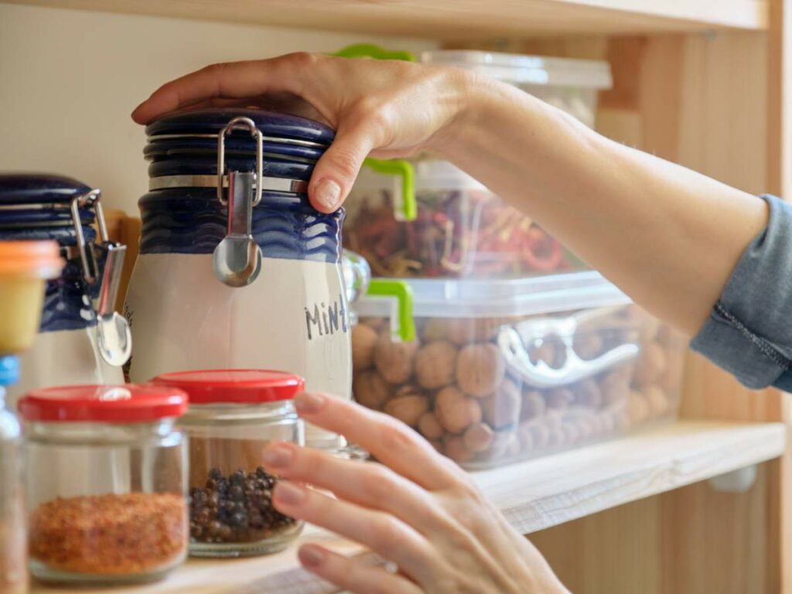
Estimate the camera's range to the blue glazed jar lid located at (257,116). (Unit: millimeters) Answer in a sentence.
Looking through the camera, the blue glazed jar lid located at (257,116) is about 906mm away.
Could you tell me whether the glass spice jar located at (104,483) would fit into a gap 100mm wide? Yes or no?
Yes.
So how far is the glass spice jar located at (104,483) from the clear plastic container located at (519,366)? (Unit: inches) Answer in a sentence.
Taking depth into account, the glass spice jar located at (104,483) and the clear plastic container located at (519,366) are 17.5in apart.
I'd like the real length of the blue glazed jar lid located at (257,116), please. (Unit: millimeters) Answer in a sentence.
The length of the blue glazed jar lid located at (257,116) is about 96mm.
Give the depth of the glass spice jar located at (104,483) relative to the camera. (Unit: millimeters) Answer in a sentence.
Relative to the camera, the glass spice jar located at (104,483) sits at a depth of 788mm.
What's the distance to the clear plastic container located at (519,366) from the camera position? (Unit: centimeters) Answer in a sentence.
The clear plastic container located at (519,366) lies at roughly 117.6cm from the camera.
